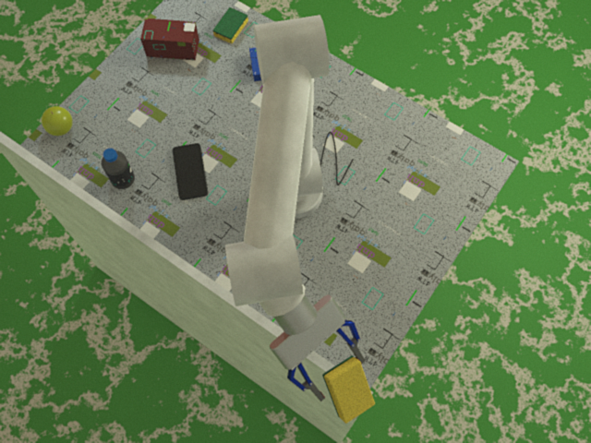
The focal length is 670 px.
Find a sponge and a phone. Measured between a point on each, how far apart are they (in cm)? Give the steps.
Sponge: pixel (230, 25), depth ≈ 179.7 cm
Phone: pixel (189, 172), depth ≈ 164.2 cm
Difference across the image ≈ 41.3 cm
Depth difference = 179.7 − 164.2 = 15.5 cm
Distance = √(difference across the image² + depth difference²) = √(41.3² + 15.5²) = 44.1 cm
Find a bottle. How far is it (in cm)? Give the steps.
Position in the image: (117, 169)
Edge pixels: (106, 173), (128, 162)
Apparent size = √((128 − 106)² + (173 − 162)²) = 25 px
Physical size ≈ 5.7 cm
Distance = focal length × physical size / apparent size = 670 × 5.7 / 25 = 152.8 cm
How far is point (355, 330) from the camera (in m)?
1.221
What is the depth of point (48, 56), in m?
2.810
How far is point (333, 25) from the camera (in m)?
2.867
